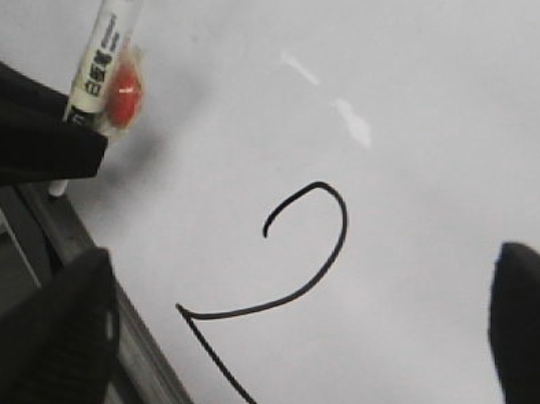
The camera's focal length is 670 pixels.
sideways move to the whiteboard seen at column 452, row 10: Right by 0.062 meters
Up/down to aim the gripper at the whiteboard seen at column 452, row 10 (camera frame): Up
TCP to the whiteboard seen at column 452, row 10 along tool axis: 0.181 meters
